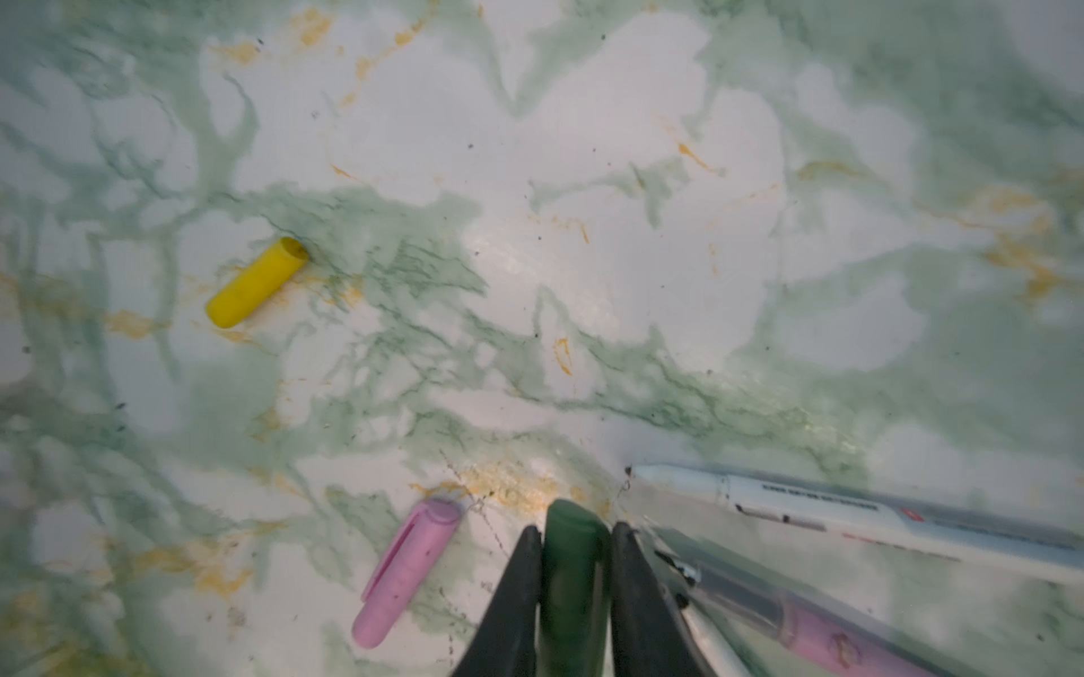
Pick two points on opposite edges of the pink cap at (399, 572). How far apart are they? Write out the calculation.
Real span ≈ 5.9 cm
Endpoints: (355, 640), (445, 502)
Span in the image = sqrt((445 - 355)^2 + (640 - 502)^2) = 165 px
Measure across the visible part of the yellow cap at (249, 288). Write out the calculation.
Real span ≈ 4.4 cm
Endpoints: (213, 321), (300, 244)
Span in the image = sqrt((300 - 213)^2 + (321 - 244)^2) = 116 px
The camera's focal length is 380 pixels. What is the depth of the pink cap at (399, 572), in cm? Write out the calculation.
Depth = focal length * real span / span in the image = 380 * 5.9 / 165 = 13.6 cm
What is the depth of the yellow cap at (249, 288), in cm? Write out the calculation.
Depth = focal length * real span / span in the image = 380 * 4.4 / 116 = 14.4 cm
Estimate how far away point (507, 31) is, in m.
0.13
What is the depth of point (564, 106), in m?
0.12
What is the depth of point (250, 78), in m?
0.15
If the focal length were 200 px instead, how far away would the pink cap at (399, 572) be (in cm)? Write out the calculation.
Depth = focal length * real span / span in the image = 200 * 5.9 / 165 = 7.2 cm
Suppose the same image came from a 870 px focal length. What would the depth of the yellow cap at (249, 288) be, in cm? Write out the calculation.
Depth = focal length * real span / span in the image = 870 * 4.4 / 116 = 33.0 cm
